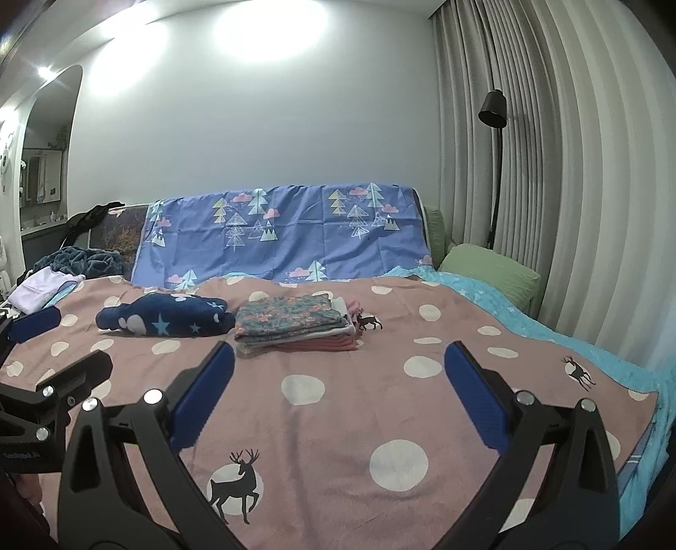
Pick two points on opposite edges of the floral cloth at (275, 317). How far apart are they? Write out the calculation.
True span ≈ 20.6 cm
Opposite edges: (235, 325), (331, 307)
Apparent span = √((331 − 235)² + (325 − 307)²) = 98 px
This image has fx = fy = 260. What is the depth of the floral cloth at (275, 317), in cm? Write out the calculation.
Distance = focal length × true span / apparent span = 260 × 20.6 / 98 = 54.7 cm
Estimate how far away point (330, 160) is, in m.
1.341
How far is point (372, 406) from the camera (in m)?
0.326
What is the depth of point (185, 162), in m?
1.185
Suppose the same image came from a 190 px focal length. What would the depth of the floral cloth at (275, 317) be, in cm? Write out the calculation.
Distance = focal length × true span / apparent span = 190 × 20.6 / 98 = 39.9 cm
